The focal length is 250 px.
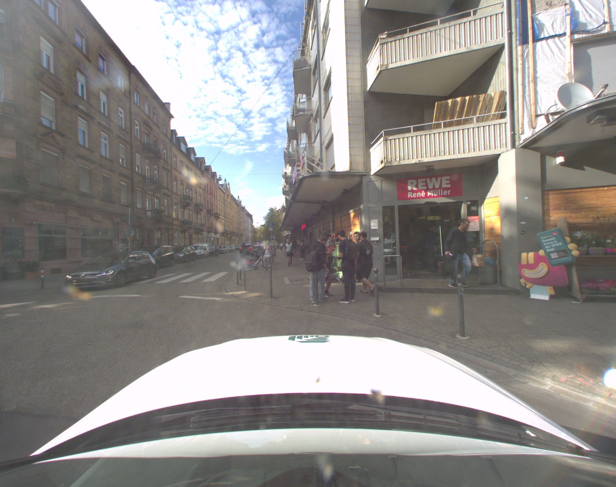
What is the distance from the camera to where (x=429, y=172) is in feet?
25.0

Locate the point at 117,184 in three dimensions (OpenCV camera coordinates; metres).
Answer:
(-16.58, -5.06, 21.57)

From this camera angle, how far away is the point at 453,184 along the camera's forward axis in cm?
745

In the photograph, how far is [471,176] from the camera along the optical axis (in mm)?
7345

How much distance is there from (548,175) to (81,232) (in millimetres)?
24357

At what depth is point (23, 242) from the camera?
1332 centimetres

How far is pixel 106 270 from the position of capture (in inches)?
380

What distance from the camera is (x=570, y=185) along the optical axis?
5.82 m

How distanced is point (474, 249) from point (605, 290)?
7.79 feet

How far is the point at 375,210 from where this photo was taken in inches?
320

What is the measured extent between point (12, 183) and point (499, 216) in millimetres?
20931

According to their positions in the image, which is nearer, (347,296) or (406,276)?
(347,296)

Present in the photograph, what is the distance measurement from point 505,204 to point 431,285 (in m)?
2.69

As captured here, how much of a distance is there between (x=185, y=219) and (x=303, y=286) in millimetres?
35135

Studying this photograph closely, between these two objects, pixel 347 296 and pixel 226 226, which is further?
pixel 226 226

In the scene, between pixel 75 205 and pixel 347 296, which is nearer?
pixel 347 296

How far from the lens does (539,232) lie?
576cm

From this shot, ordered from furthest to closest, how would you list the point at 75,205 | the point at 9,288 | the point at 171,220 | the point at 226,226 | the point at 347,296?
the point at 226,226 → the point at 171,220 → the point at 75,205 → the point at 9,288 → the point at 347,296

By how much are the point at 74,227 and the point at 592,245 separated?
24.5 m

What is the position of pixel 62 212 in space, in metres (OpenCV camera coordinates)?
(-15.67, -1.97, 15.80)

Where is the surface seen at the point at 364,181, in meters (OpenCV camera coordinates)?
(1.82, -2.00, 8.19)

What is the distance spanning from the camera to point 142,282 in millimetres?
11001

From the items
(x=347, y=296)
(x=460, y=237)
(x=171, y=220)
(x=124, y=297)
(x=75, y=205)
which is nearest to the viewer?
(x=347, y=296)
